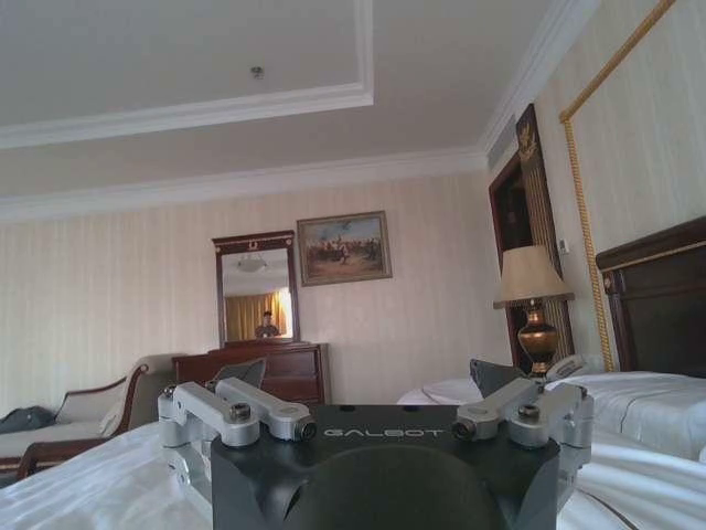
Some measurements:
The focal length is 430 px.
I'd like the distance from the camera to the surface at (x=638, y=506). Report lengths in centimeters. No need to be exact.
49 cm

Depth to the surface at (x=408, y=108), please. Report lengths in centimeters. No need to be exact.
303 cm

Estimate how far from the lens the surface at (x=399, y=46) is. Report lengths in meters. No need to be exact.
2.38 m

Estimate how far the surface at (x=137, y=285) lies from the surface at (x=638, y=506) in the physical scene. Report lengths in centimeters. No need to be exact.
398 cm

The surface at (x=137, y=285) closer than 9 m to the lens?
yes

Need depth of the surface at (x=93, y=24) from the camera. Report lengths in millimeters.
2158 mm

